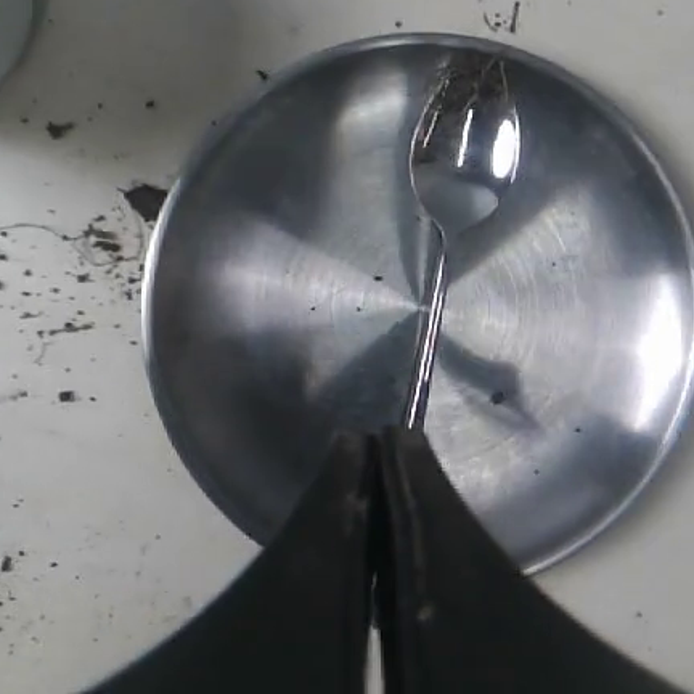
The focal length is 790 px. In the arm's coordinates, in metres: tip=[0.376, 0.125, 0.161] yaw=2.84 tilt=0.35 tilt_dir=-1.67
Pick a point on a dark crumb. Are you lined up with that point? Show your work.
Dark crumb: at (55, 130)
Going straight down, the gripper lands at: (407, 357)
Error right in the image ≈ -0.136 m
Error up in the image ≈ 0.082 m
Image right, in the arm's axes = (cos(yaw), sin(yaw)) = (cos(2.84), sin(2.84)) = (-0.955, 0.297)
Image up, in the arm's axes = (-sin(yaw), cos(yaw)) = (-0.297, -0.955)
Move = error right × image right + error up × image up = -0.136 × (-0.955, 0.297) + 0.082 × (-0.297, -0.955) = (0.106, -0.119) m
Target = tip + move = (0.376, 0.125) + (0.106, -0.119) = (0.482, 0.006) m
Length of the move = √(0.106² + (-0.119)²) = 0.159 m
Lined up (within 0.02 m)? 0.159 ≥ 0.02, so no
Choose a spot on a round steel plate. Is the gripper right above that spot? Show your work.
Round steel plate: at (294, 236)
Going straight down, the gripper lands at: (407, 357)
Error right in the image ≈ -0.043 m
Error up in the image ≈ 0.043 m
Image right, in the arm's axes = (cos(yaw), sin(yaw)) = (cos(2.84), sin(2.84)) = (-0.955, 0.297)
Image up, in the arm's axes = (-sin(yaw), cos(yaw)) = (-0.297, -0.955)
Move = error right × image right + error up × image up = -0.043 × (-0.955, 0.297) + 0.043 × (-0.297, -0.955) = (0.028, -0.054) m
Target = tip + move = (0.376, 0.125) + (0.028, -0.054) = (0.404, 0.071) m
Length of the move = √(0.028² + (-0.054)²) = 0.061 m
Lined up (within 0.02 m)? 0.061 ≥ 0.02, so no
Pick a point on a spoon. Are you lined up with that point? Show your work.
Spoon: at (466, 143)
Going straight down, the gripper lands at: (407, 357)
Error right in the image ≈ 0.020 m
Error up in the image ≈ 0.077 m
Image right, in the arm's axes = (cos(yaw), sin(yaw)) = (cos(2.84), sin(2.84)) = (-0.955, 0.297)
Image up, in the arm's axes = (-sin(yaw), cos(yaw)) = (-0.297, -0.955)
Move = error right × image right + error up × image up = 0.020 × (-0.955, 0.297) + 0.077 × (-0.297, -0.955) = (-0.042, -0.068) m
Target = tip + move = (0.376, 0.125) + (-0.042, -0.068) = (0.334, 0.057) m
Length of the move = √((-0.042)² + (-0.068)²) = 0.080 m
Lined up (within 0.02 m)? 0.080 ≥ 0.02, so no
